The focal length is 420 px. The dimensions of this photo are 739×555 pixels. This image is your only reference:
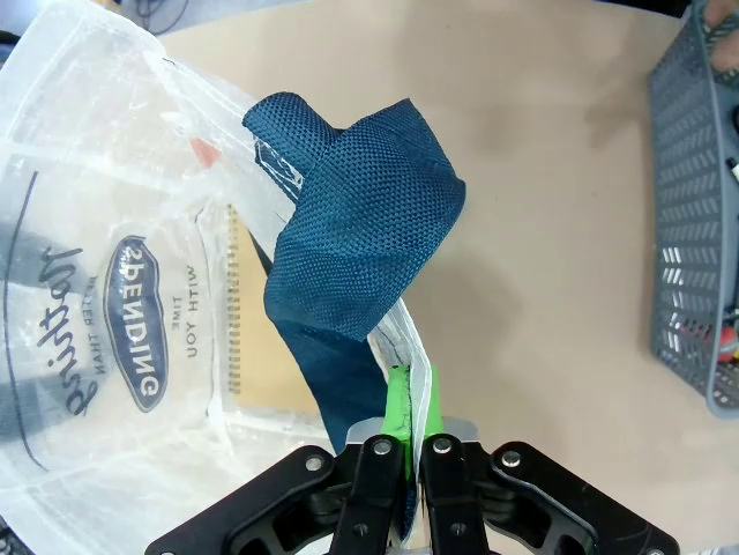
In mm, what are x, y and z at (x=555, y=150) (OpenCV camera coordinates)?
(157, -117, 328)

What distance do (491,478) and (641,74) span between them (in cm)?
39.4

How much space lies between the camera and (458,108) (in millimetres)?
343

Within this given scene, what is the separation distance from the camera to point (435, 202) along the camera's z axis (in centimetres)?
11.1

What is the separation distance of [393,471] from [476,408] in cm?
27.9

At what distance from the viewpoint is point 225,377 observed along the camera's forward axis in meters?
0.373

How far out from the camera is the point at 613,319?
0.322m

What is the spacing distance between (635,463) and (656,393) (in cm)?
7.0

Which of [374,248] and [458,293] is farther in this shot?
[458,293]

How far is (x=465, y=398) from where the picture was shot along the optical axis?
349 millimetres

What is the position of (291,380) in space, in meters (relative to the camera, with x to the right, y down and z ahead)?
(-0.076, 0.086, 0.371)

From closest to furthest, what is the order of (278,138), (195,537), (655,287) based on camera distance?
1. (195,537)
2. (278,138)
3. (655,287)

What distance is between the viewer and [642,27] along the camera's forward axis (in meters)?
0.297

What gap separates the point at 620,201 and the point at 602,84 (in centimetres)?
11.1

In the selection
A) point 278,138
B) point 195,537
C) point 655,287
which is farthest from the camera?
point 655,287

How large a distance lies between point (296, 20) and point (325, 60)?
0.224 feet

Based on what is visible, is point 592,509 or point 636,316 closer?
point 592,509

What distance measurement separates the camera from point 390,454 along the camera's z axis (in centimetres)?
9.5

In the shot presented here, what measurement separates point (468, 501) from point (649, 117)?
15.00 inches

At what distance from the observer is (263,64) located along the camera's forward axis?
1.268ft

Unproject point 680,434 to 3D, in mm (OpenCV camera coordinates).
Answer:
(292, 141, 308)

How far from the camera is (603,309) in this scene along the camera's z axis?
1.064 feet

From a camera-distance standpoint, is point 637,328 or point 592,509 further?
point 637,328
